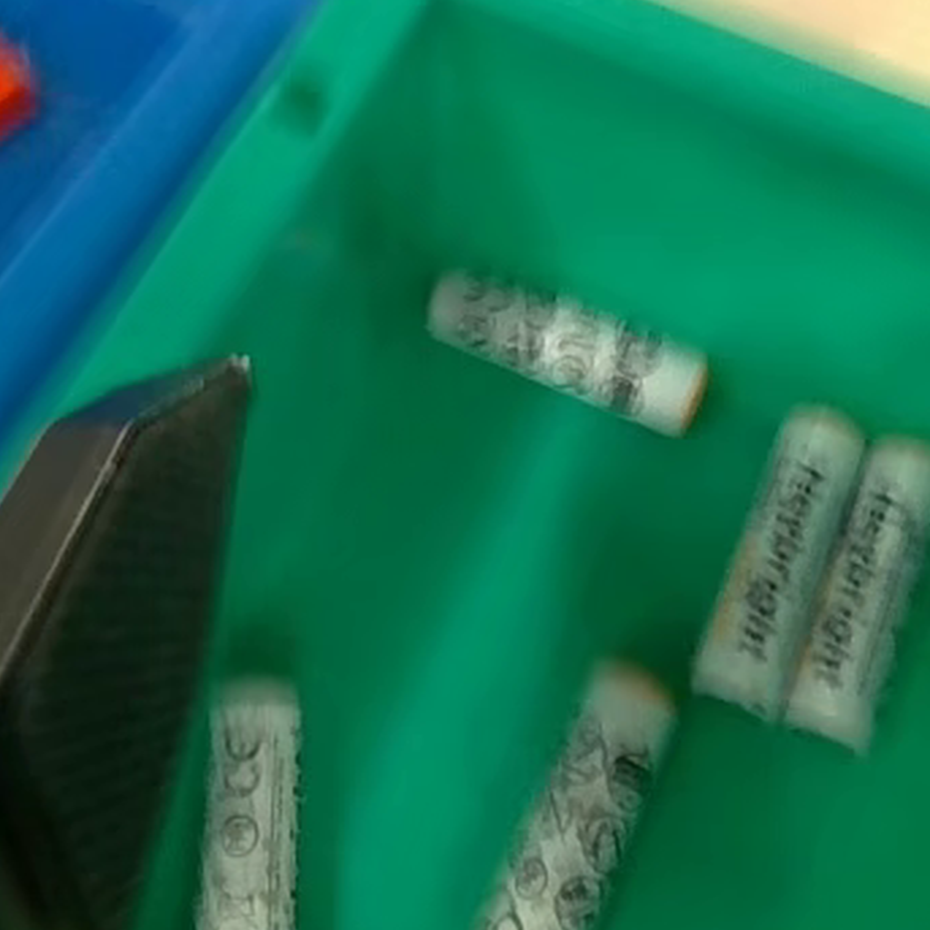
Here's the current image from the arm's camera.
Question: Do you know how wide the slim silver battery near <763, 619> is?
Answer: Probably around 1.3 cm.

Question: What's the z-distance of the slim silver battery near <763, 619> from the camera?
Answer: It's roughly 16.8 cm from the lens.

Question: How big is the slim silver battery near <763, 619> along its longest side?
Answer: Best guess, 5.1 cm.

